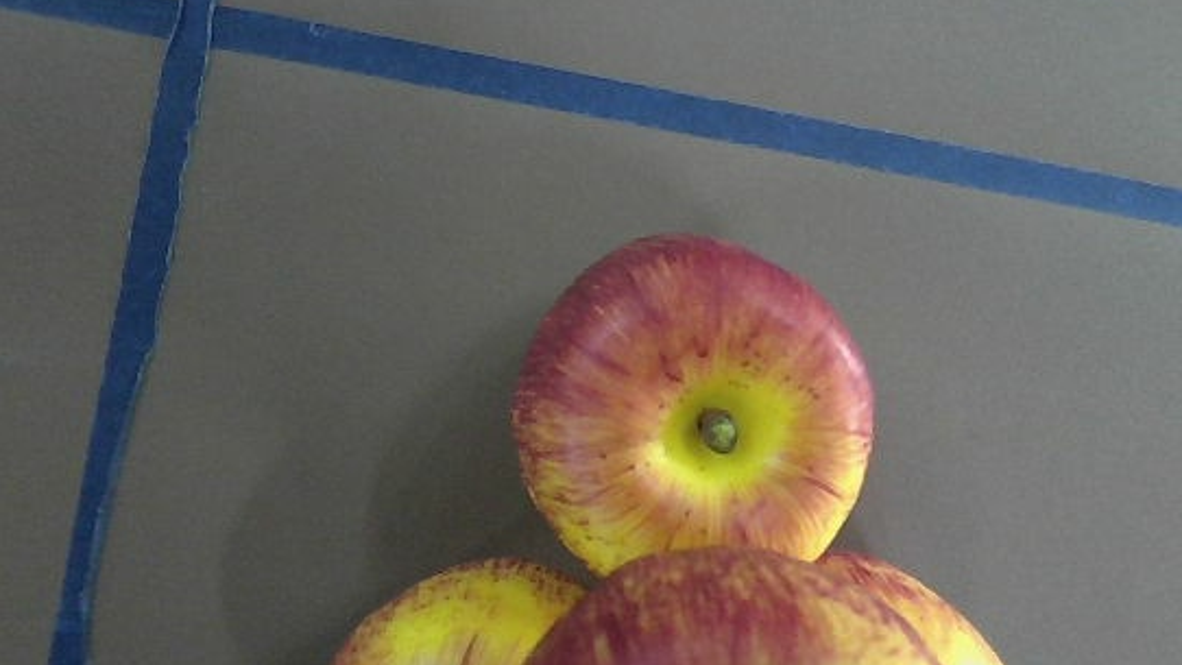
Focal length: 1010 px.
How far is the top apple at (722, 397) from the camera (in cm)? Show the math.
Physical span ≈ 6.9 cm
Edge pixels: (514, 413), (871, 387)
Span in the image = √((871 - 514)² + (413 - 387)²) = 358 px
Depth = focal length · physical span / span in the image = 1010 · 6.9 / 358 = 19.5 cm
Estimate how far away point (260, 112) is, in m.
0.230
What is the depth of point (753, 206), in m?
0.244
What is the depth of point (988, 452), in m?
0.250
